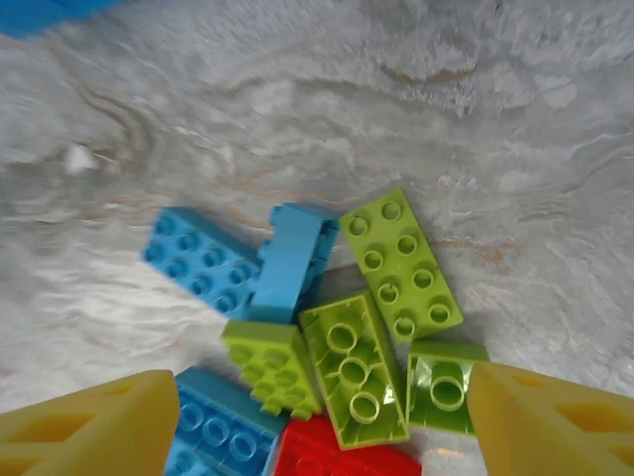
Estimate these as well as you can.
Approaching the lime green lego at column 269, row 351 to sweep it apart from the studs-up lime brick at column 397, row 262: come at it from the right or left, in camera terms? Return JSON.
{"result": "right"}
If the picture were mirrored vertically, on which side of the lime green lego at column 269, row 351 would the studs-up lime brick at column 397, row 262 show up, right or left? Return JSON.
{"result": "right"}
